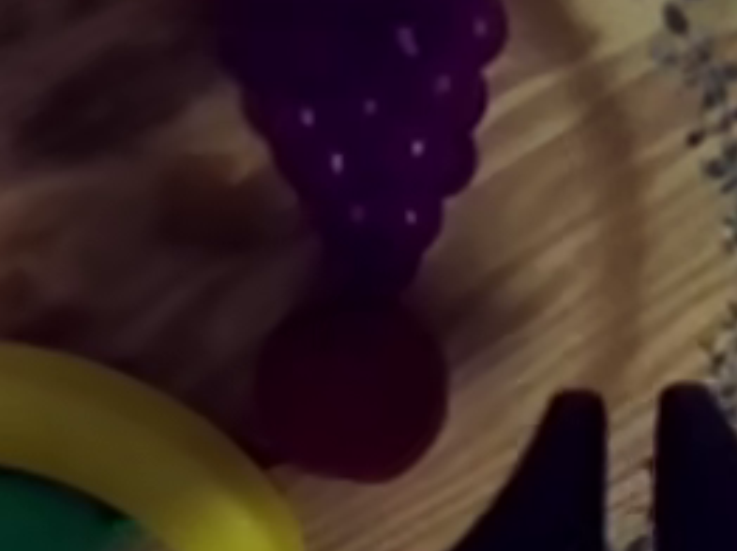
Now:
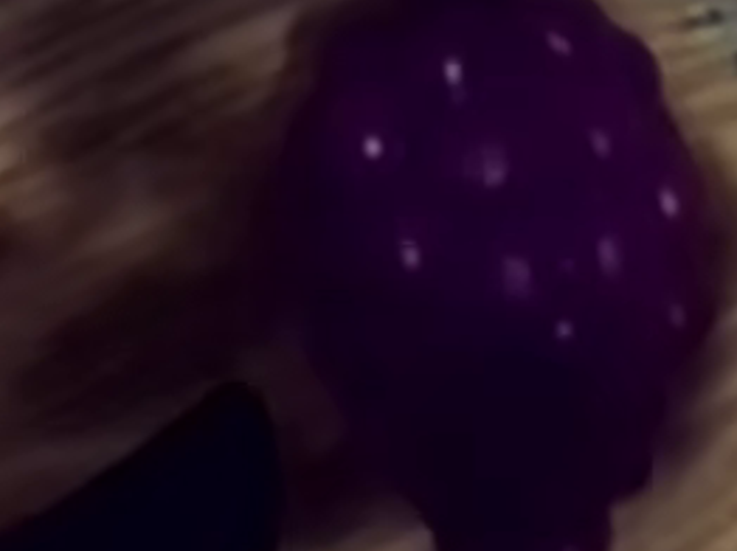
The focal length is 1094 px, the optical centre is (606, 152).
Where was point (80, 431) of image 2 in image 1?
[65, 164]
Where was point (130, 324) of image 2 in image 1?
[109, 80]
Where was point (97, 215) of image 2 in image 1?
[91, 1]
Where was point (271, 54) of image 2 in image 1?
out of view
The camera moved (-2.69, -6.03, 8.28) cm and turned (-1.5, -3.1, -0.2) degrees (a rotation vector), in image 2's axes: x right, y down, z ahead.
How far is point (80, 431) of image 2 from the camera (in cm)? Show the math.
In image 1: (65, 164)
Lens distortion: too large to triangulate
Estimated depth ≈ 19.5 cm
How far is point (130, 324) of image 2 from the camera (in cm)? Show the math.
In image 1: (109, 80)
Lens distortion: too large to triangulate
Estimated depth ≈ 19.6 cm
